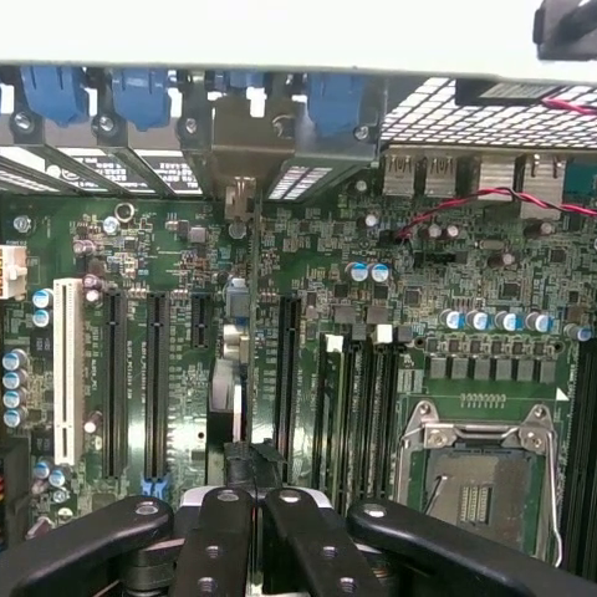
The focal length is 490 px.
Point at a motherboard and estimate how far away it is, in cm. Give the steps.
Location: (403, 363)
Edge pixels: (5, 339), (574, 379)
Span in the image = √((574 - 5)² + (379 - 339)²) = 570 px
Physical span ≈ 27.4 cm
Depth = focal length · physical span / span in the image = 490 · 27.4 / 570 = 23.6 cm
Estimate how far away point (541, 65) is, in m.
0.08
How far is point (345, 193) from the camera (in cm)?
22.4
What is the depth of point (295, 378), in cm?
23.2
